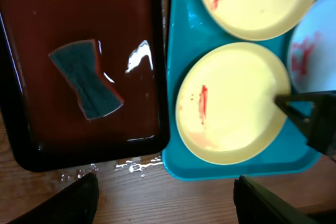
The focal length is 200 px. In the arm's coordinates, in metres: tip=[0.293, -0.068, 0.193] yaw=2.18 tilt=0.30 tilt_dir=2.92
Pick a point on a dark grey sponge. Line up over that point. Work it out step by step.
Dark grey sponge: at (86, 78)
Spot straight below the gripper: (135, 101)
Gap right in the picture ≈ -0.059 m
Gap up in the picture ≈ 0.035 m
Picture right, in the arm's axes = (cos(yaw), sin(yaw)) = (cos(2.18), sin(2.18)) = (-0.572, 0.820)
Picture up, in the arm's axes = (-sin(yaw), cos(yaw)) = (-0.820, -0.572)
Move = gap right × picture right + gap up × picture up = -0.059 × (-0.572, 0.820) + 0.035 × (-0.820, -0.572) = (0.005, -0.068) m
Goal = tip + move = (0.293, -0.068) + (0.005, -0.068) = (0.298, -0.136) m
Distance to move = √(0.005² + (-0.068)²) = 0.068 m
Lined up already (within 0.02 m)? 0.068 ≥ 0.02, so no
